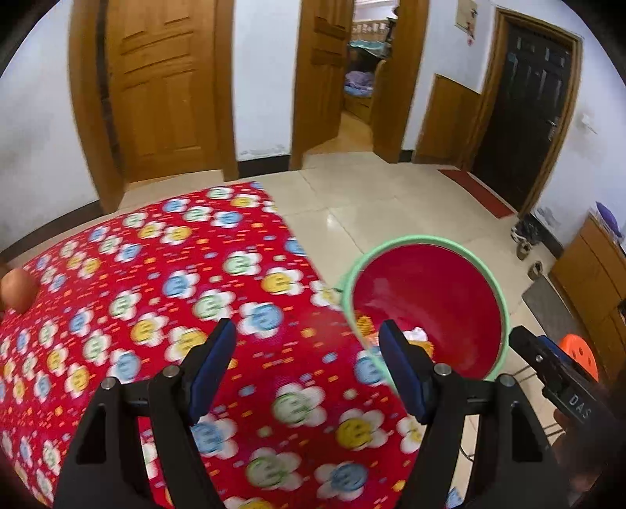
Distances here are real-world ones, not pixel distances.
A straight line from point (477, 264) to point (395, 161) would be 1851 millimeters long.
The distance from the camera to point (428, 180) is 1729 millimeters.
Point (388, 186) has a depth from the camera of 1564 millimeters.
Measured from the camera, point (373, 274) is 348 millimeters away.
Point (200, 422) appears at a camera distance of 140 millimeters.
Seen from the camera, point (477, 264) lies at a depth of 298 millimeters.
